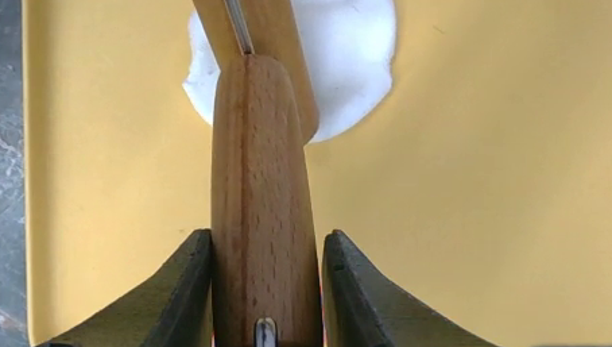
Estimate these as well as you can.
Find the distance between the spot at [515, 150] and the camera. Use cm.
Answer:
26.6 cm
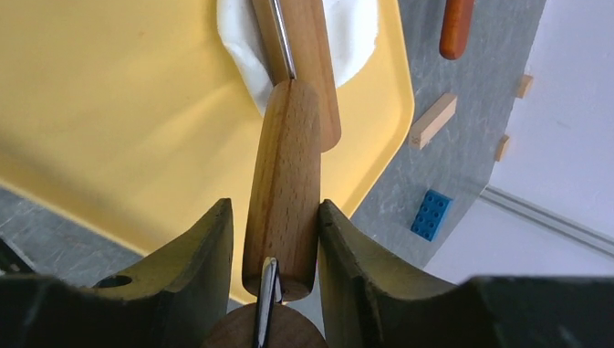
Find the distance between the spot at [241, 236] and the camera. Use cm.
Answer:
26.7 cm
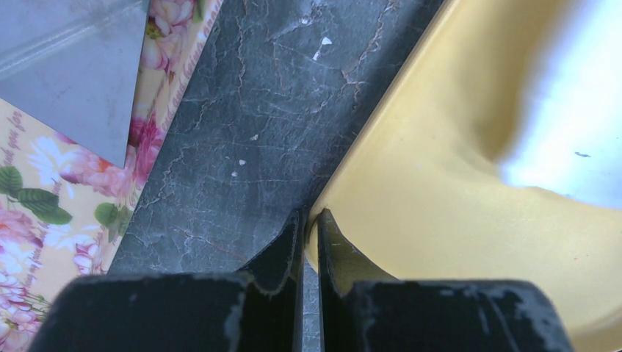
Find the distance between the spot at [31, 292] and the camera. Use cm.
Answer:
18.0 cm
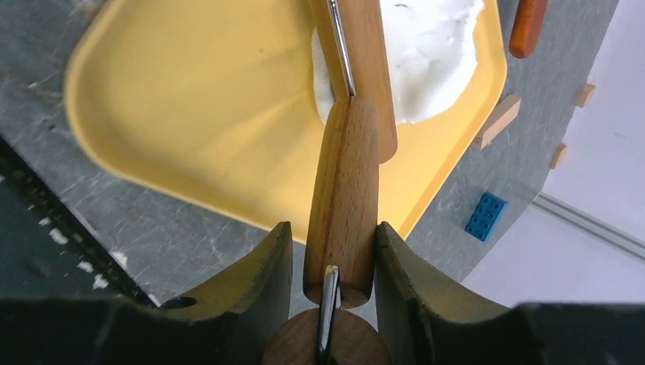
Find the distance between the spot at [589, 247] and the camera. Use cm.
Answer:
75.5 cm
